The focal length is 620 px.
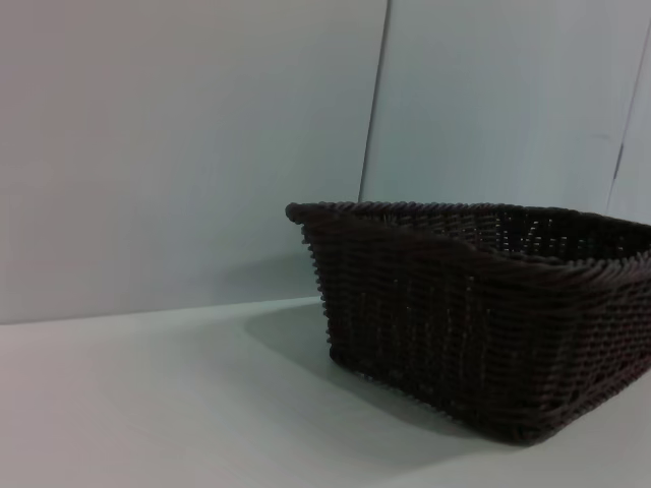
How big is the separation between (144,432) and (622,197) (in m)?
0.749

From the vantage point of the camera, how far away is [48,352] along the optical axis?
0.452 m

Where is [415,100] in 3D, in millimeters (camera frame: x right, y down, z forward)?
(97, -147, 623)

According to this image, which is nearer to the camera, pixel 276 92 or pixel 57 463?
pixel 57 463

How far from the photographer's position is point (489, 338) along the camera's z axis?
1.282ft

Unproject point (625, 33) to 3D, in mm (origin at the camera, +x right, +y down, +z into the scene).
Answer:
(374, -262, 764)

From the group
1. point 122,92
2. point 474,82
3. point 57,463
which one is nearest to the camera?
point 57,463

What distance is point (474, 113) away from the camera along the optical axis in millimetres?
671

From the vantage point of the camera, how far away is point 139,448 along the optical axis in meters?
0.351

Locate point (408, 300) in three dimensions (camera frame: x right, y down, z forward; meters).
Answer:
(0.061, 0.037, 0.424)

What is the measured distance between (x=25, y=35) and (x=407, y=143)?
1.179 ft

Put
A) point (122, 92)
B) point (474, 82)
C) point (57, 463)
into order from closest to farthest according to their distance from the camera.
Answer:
1. point (57, 463)
2. point (122, 92)
3. point (474, 82)

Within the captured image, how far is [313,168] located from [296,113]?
0.056 meters

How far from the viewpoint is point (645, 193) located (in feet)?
2.950

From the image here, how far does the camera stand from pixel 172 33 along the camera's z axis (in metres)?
0.481

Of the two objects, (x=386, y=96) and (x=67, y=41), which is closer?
(x=67, y=41)

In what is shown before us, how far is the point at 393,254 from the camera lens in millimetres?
418

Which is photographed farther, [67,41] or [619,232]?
[619,232]

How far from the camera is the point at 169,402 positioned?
1.326ft

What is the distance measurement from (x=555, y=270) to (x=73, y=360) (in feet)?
1.076

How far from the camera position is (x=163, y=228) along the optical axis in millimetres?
525

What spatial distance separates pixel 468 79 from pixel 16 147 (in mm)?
437
